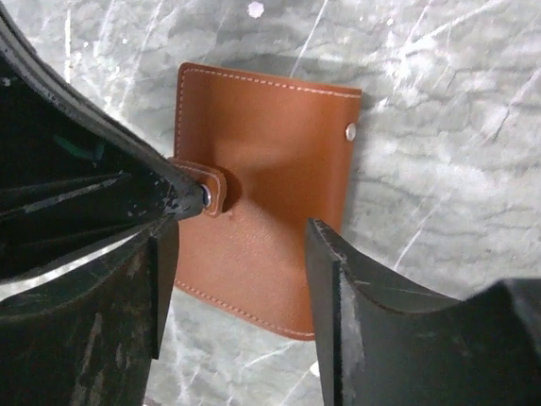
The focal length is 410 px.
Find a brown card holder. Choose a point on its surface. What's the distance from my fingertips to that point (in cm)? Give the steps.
Where the fingertips would meet: at (240, 228), depth ≈ 14.9 cm
Brown card holder: at (264, 136), depth ≈ 15.9 cm
Ahead = object depth − fingertip depth = 15.9 − 14.9 = 1.0 cm
Right of the fingertips ≈ 0.9 cm
Down from the fingertips ≈ -3.4 cm
Distance = √(ahead² + right² + down²) = √(1.0² + 0.9² + (-3.4)²) = 3.7 cm
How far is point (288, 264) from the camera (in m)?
0.16
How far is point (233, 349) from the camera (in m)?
0.21
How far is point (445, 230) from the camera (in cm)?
14.9
